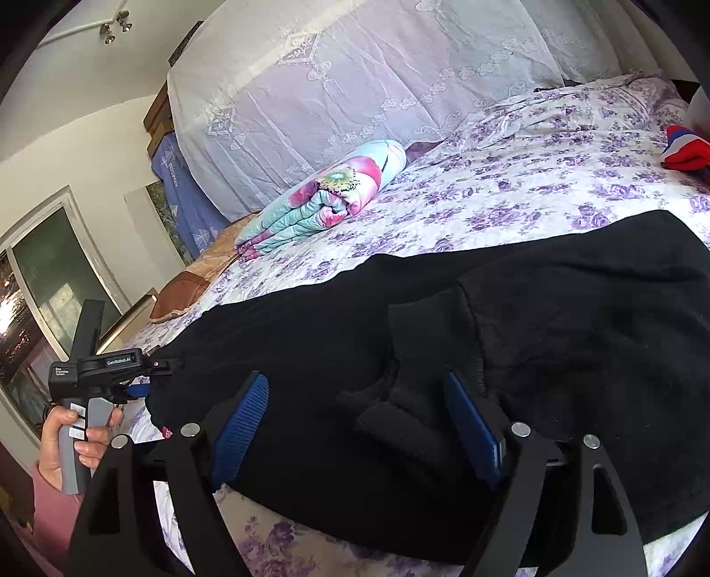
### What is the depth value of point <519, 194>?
0.282 m, roughly.

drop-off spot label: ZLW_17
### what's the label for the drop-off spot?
ZLW_17

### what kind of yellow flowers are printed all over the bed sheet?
the flowers on the bed sheet are purple, not yellow.

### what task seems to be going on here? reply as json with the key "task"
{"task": "folding or straightening a garment on a bed"}

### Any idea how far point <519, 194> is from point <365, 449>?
They're about 0.333 m apart.

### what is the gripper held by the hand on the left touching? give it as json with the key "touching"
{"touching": "edge of the black cloth"}

